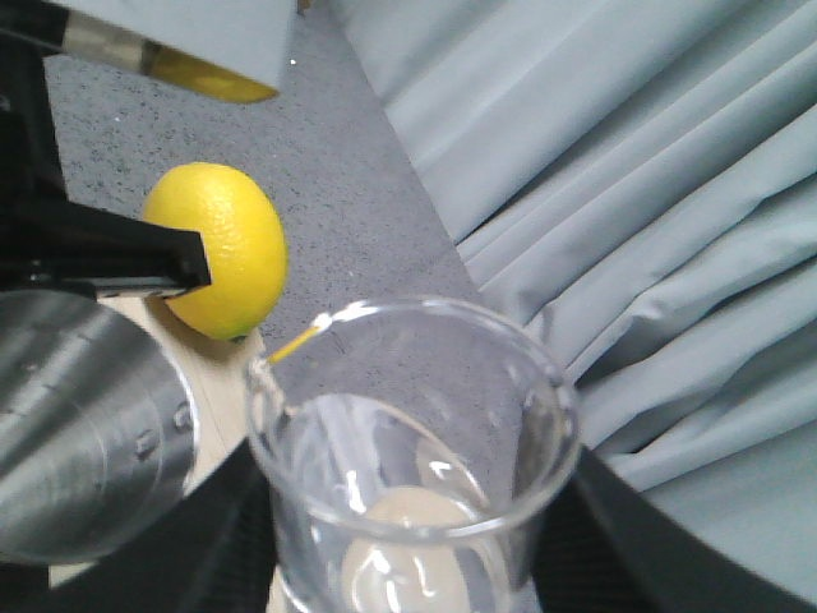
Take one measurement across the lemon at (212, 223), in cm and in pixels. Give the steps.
Real size ≈ 8.2 cm
Edges: (196, 162), (243, 335)
Apparent size = √((243 - 196)² + (335 - 162)²) = 179 px
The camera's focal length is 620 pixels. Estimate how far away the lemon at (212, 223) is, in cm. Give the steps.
Depth = focal length × real size / apparent size = 620 × 8.2 / 179 = 28.4 cm
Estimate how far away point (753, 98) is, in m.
0.489
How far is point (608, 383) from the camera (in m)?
0.557
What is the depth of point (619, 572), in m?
0.072
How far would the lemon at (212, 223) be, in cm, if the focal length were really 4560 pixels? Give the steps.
Depth = focal length × real size / apparent size = 4560 × 8.2 / 179 = 208.9 cm
